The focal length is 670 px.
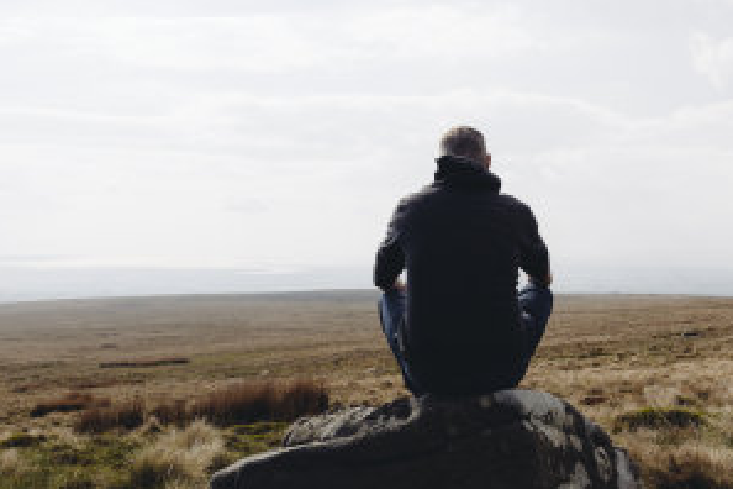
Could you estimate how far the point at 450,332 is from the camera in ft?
18.2

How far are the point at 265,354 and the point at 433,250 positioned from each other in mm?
46725

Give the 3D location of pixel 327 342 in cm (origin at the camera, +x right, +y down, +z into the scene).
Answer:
(-381, 889, 6114)

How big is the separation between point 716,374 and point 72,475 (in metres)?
13.2

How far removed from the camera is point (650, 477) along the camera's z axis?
6985 mm

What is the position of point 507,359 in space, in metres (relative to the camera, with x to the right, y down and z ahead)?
(1.15, 0.96, 5.73)

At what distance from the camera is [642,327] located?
4243 centimetres

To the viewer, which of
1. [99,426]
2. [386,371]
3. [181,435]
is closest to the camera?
[181,435]

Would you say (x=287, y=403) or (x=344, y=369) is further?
(x=344, y=369)

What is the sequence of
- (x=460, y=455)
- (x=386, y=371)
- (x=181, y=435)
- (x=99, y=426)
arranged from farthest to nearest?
1. (x=386, y=371)
2. (x=99, y=426)
3. (x=181, y=435)
4. (x=460, y=455)

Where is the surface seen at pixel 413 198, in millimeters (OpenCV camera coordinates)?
(378, -385, 5696)

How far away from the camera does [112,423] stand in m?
13.5

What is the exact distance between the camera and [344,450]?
561cm

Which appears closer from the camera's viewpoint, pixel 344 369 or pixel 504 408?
pixel 504 408

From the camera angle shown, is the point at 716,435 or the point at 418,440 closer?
the point at 418,440

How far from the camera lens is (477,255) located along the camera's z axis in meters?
5.44

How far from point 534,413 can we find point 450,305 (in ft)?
3.58

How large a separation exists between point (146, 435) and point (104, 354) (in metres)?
61.7

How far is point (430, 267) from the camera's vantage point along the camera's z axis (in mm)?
5476

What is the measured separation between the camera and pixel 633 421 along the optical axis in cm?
974

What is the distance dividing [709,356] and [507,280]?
1834 cm

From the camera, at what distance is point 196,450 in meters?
9.06

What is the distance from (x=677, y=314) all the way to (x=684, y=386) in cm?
4451
